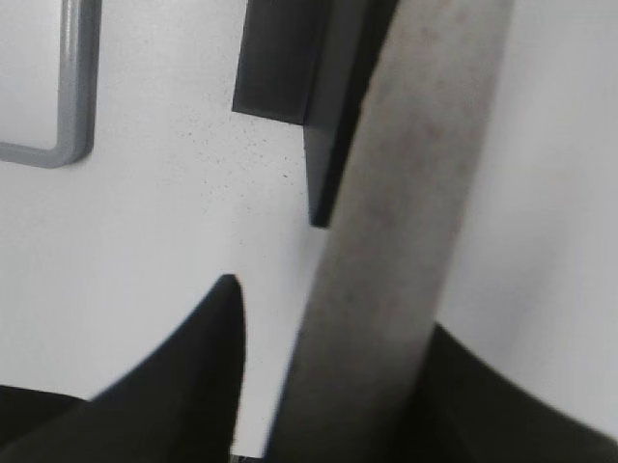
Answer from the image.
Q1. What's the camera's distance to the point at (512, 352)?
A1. I'd estimate 24.0 cm.

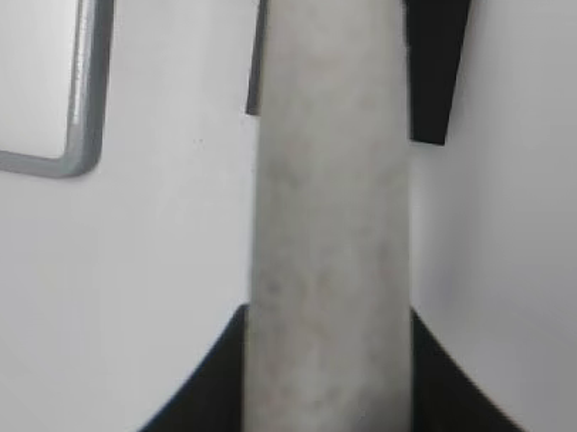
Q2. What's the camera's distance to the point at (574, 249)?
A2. I'd estimate 26.9 cm.

